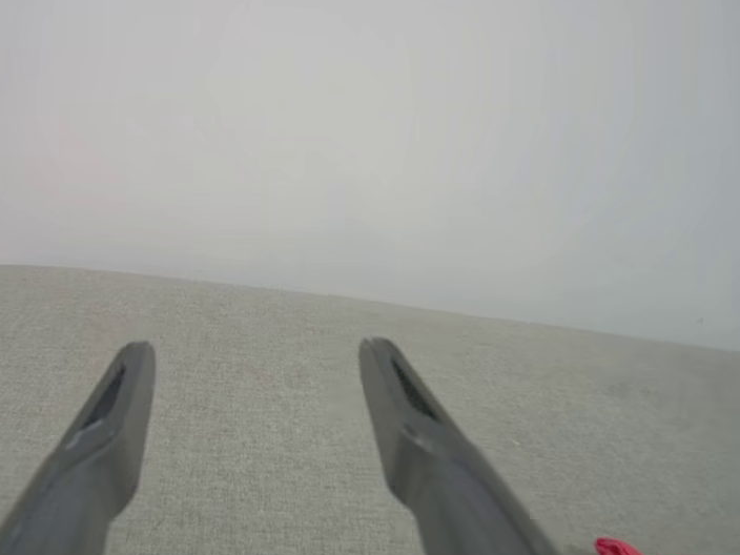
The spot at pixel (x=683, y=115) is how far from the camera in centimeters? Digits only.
61.4
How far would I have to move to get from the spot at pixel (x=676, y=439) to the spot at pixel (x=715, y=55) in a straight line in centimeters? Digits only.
42.3
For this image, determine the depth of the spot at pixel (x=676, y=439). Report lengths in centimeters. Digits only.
36.4
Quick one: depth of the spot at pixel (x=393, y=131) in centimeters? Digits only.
55.4
